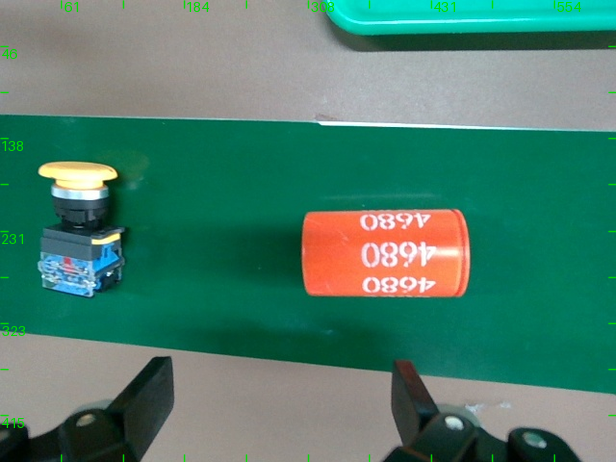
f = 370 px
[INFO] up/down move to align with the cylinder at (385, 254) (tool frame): up 4.8 cm
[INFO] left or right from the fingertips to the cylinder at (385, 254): right
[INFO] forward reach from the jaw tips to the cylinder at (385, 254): 1.4 cm
